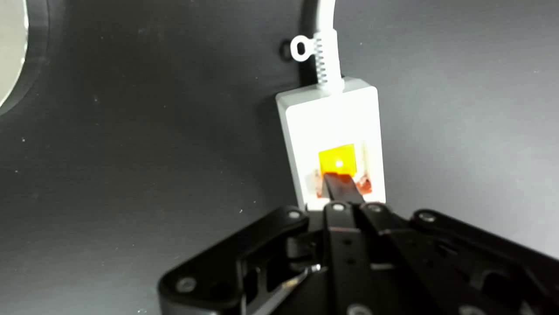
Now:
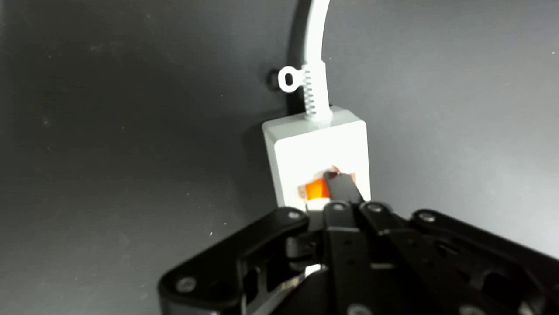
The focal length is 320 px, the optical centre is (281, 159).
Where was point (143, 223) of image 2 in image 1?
[179, 198]
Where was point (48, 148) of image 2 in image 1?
[98, 124]
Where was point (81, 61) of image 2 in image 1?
[130, 43]
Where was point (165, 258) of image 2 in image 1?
[198, 233]
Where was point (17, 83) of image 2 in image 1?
[73, 62]
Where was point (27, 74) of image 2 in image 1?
[82, 53]
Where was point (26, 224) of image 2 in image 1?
[75, 194]
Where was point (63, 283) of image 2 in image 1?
[105, 252]
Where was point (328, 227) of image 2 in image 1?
on the gripper
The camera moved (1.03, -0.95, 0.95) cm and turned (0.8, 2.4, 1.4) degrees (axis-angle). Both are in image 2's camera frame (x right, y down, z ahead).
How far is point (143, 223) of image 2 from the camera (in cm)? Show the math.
In image 1: (179, 198)
Lens distortion: small
Without the rotation = (179, 198) rotated by (-0.8, -2.4, -1.4) degrees = (165, 206)
Shift in x = 165 - 143 = 22 px
Pixels from centre = 165 - 281 = -116 px
Depth = (focal length * move right - pixels from centre * move ahead) / shift = (320 * 1.03 - (-116) * 0.95) / 22 = (329.6 - (-110.2)) / 22 = 439.8 / 22 = 20.0 cm
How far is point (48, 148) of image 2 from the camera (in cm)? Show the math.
In image 1: (98, 124)
Lens distortion: small
Without the rotation = (98, 124) rotated by (-0.8, -2.4, -1.4) degrees = (79, 132)
Shift in x = 79 - 48 = 31 px
Pixels from centre = 79 - 281 = -202 px
Depth = (focal length * move right - pixels from centre * move ahead) / shift = (320 * 1.03 - (-202) * 0.95) / 31 = (329.6 - (-191.9)) / 31 = 521.5 / 31 = 16.8 cm
